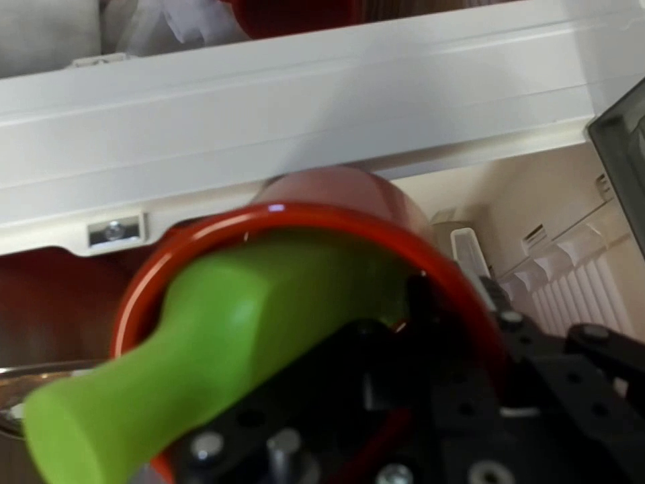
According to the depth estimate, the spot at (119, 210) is 17.7 cm from the camera.
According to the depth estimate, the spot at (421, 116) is 18.2 cm from the camera.
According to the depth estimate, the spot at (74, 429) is 8.6 cm from the camera.
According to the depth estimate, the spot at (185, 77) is 19.0 cm from the camera.
